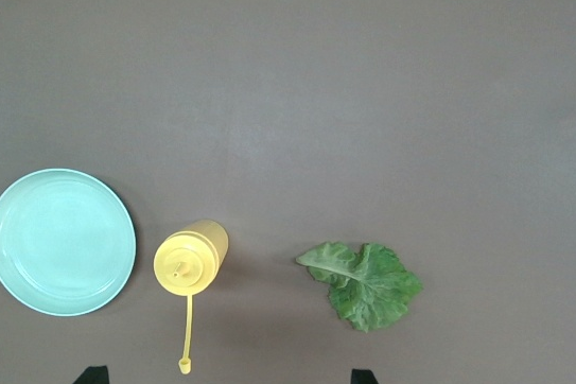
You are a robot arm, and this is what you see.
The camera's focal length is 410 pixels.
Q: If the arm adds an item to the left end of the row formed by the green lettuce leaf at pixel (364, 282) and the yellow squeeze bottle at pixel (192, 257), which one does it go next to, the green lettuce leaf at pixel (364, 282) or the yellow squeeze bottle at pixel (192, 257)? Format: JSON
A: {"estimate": "the yellow squeeze bottle"}
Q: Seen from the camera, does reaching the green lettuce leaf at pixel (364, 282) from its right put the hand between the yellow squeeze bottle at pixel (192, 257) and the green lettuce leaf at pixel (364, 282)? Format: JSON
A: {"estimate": "no"}
